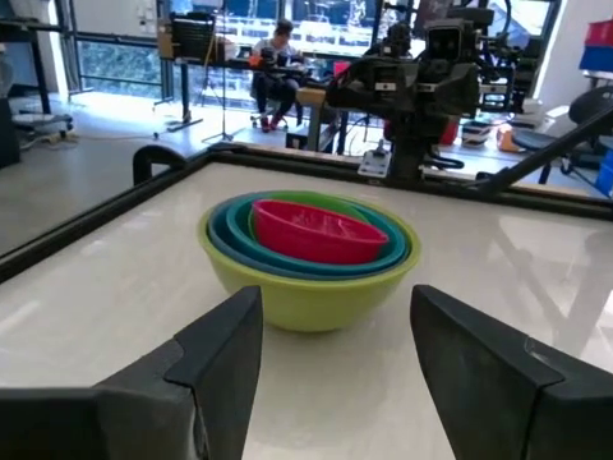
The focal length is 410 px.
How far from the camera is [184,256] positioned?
471mm

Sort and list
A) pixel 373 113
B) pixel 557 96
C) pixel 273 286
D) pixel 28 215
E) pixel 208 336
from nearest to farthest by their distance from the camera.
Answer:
pixel 208 336 < pixel 273 286 < pixel 373 113 < pixel 28 215 < pixel 557 96

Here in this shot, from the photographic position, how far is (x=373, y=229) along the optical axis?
0.367m

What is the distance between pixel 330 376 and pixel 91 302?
0.741 feet

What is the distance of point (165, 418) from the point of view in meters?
0.048

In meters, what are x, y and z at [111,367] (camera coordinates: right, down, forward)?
(-0.143, 0.101, 0.298)

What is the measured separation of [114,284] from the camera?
15.81 inches

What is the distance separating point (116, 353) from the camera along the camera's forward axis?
31.2cm

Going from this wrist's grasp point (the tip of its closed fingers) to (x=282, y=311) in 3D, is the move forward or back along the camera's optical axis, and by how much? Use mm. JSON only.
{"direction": "forward", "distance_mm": 202}

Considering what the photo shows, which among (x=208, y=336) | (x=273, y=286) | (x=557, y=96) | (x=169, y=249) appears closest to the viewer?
(x=208, y=336)

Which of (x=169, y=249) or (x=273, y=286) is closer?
(x=273, y=286)

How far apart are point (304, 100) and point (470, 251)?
1758 mm

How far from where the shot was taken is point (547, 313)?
1.434 feet

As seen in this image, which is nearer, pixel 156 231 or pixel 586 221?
pixel 156 231

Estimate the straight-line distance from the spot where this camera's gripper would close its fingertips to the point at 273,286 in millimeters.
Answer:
188

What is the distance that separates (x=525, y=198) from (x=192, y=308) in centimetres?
61.0

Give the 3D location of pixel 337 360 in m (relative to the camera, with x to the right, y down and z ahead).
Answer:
(0.025, 0.107, 0.336)

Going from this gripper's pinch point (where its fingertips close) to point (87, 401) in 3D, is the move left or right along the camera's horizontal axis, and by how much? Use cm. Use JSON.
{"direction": "left", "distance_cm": 2.7}

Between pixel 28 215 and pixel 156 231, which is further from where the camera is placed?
pixel 28 215

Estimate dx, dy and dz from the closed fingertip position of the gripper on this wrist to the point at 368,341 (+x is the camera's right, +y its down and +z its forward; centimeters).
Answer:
(4.6, 7.8, 25.3)

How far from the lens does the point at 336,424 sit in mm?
274

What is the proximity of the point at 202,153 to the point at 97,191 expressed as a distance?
2164 millimetres

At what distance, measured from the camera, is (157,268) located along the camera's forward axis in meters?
0.436

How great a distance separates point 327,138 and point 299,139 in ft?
1.102

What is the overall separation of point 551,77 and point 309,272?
4.396m

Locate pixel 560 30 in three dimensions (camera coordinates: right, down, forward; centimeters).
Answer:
(225.7, -178.2, 371.3)

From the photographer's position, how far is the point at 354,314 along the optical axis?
1.079ft
